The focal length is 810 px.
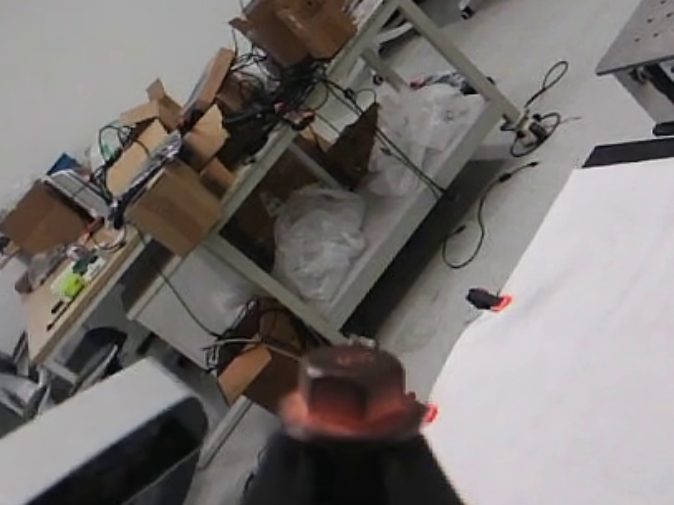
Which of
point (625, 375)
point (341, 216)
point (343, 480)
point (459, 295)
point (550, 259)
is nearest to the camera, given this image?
point (343, 480)

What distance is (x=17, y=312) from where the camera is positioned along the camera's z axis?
4269 millimetres

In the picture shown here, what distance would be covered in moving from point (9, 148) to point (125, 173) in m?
1.653

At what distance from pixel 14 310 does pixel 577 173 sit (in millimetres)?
3952

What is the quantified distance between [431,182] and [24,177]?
2.499 m

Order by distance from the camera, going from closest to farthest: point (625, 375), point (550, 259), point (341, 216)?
1. point (625, 375)
2. point (550, 259)
3. point (341, 216)

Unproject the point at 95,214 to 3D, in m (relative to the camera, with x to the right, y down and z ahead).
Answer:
(-1.024, -0.162, 3.459)

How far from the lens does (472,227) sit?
8.973 feet

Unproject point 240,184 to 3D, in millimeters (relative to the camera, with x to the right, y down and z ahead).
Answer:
(-290, -205, 2455)

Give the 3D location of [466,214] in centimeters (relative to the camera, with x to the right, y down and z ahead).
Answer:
(45.1, -13.3, 283.5)

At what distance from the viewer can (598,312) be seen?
66.3 cm

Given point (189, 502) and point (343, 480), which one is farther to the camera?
point (189, 502)

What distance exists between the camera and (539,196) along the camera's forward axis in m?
2.535

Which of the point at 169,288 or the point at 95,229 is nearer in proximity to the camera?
the point at 169,288

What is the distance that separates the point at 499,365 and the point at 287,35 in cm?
212.8

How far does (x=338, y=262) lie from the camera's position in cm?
270.7

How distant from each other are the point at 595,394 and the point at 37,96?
418.9cm

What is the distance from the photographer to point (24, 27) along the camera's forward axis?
167.69 inches

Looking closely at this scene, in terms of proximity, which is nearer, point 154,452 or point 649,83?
point 154,452

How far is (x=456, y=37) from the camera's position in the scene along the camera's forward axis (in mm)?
4317

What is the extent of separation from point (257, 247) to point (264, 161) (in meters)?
0.670

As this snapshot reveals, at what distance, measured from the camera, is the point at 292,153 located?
10.643ft

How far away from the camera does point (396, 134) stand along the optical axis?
9.623 feet
